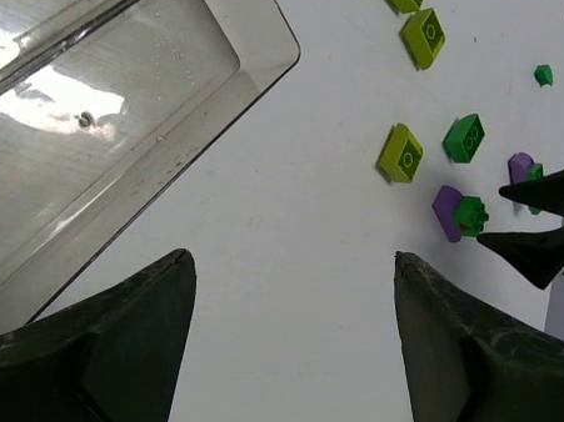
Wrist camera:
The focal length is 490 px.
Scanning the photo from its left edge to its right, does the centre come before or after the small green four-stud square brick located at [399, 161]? before
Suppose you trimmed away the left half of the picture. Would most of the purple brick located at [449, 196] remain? yes
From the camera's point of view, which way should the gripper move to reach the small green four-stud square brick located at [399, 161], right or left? right
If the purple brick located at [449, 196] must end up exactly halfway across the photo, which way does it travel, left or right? left
